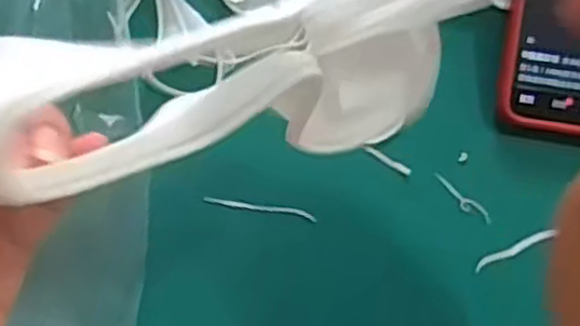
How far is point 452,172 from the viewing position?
0.346 m

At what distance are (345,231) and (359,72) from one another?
0.451 feet

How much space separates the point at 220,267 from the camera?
326 millimetres

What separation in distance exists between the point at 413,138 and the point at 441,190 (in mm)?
25

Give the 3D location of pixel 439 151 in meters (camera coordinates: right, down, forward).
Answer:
(0.064, -0.005, 0.348)

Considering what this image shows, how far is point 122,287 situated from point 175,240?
0.028 m

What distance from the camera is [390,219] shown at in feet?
1.122

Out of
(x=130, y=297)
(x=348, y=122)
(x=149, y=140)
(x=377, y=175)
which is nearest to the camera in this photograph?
(x=149, y=140)

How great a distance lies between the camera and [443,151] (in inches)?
13.69

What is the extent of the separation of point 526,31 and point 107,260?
205mm

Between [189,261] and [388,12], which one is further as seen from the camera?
[189,261]

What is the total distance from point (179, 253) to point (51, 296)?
0.055 m

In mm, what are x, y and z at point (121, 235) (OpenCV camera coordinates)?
(-68, 29, 310)

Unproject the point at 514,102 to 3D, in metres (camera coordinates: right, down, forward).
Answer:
(0.097, -0.027, 0.349)

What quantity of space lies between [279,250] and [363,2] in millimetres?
162

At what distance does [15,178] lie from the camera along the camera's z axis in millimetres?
160

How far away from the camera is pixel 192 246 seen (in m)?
0.320

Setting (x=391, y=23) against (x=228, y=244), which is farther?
(x=228, y=244)

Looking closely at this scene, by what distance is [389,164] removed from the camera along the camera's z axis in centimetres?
34.3

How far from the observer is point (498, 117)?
0.351m

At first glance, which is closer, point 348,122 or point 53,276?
point 348,122

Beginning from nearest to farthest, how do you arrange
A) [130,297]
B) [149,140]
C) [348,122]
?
[149,140] < [348,122] < [130,297]

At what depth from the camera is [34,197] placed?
0.164 metres
